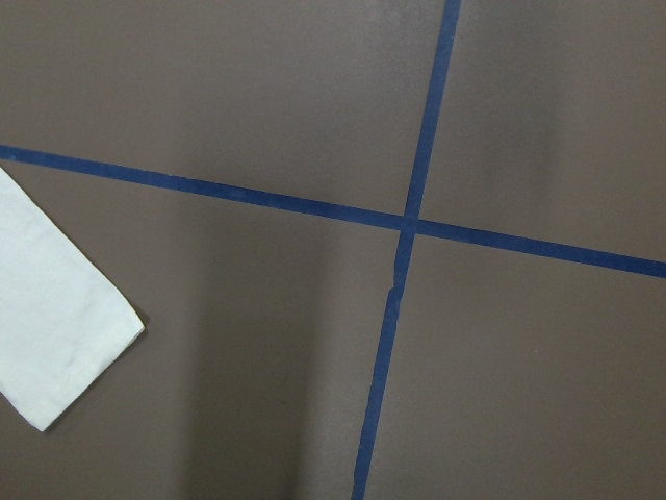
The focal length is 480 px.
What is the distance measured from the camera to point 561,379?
1.069ft

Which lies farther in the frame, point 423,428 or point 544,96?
point 423,428

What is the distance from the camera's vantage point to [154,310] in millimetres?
348

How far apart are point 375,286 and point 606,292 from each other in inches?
6.03

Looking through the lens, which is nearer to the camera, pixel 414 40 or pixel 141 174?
pixel 414 40

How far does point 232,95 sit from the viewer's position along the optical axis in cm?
33.2

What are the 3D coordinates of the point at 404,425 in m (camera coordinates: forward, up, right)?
(0.337, -0.124, 0.049)

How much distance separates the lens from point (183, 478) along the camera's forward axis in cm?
35.2

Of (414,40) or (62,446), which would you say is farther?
(62,446)

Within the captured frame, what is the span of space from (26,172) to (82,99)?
6.8 centimetres

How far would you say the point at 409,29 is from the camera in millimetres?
320

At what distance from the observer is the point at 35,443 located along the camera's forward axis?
1.181 feet

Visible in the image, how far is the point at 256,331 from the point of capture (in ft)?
1.12

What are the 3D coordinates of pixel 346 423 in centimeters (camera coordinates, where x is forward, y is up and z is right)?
(34.1, -12.4, 0.8)

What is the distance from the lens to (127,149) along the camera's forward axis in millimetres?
341

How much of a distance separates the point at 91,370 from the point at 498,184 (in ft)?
1.04

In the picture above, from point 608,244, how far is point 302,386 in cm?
22.8
